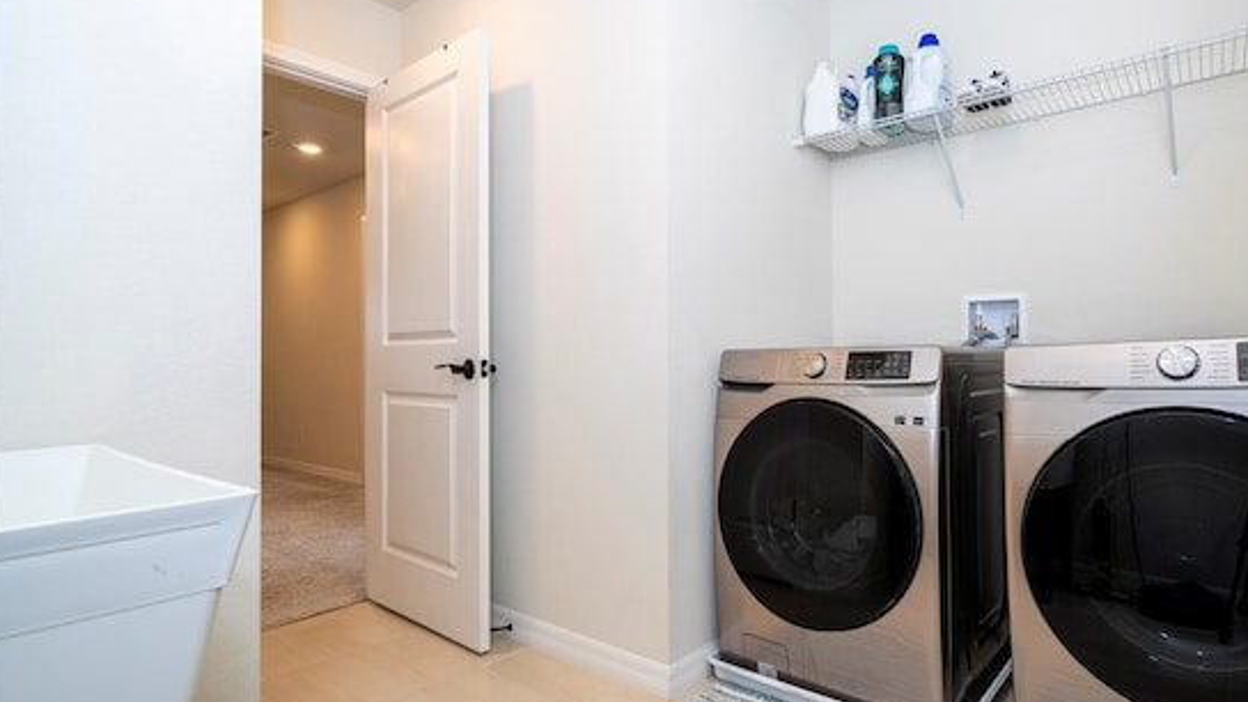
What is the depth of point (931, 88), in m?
2.072
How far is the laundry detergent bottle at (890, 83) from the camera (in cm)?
212.1
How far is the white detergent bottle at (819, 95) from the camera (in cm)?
223.4
